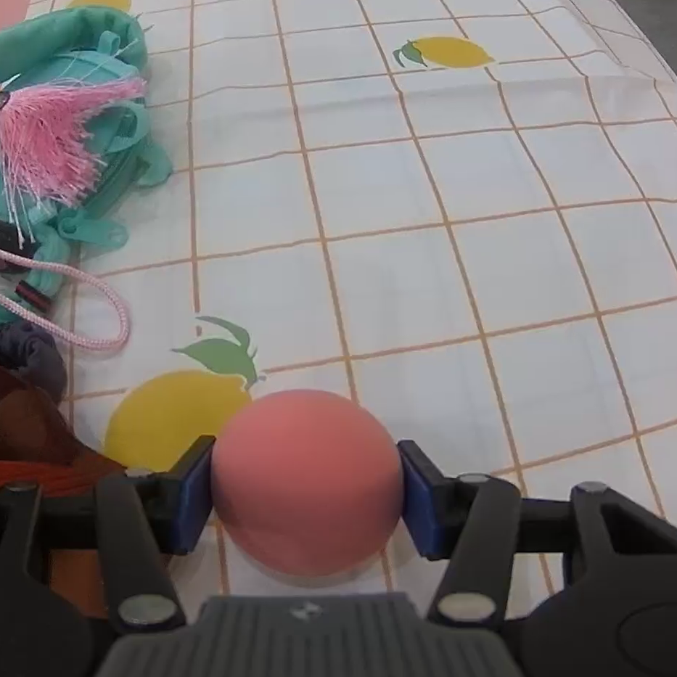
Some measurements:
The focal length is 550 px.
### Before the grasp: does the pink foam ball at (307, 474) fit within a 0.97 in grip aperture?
Nope.

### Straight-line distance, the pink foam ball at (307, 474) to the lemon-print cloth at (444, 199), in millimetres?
About 140 mm.

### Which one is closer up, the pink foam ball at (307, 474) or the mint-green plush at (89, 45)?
The pink foam ball.

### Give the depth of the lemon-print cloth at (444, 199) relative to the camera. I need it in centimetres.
About 21.4 cm.

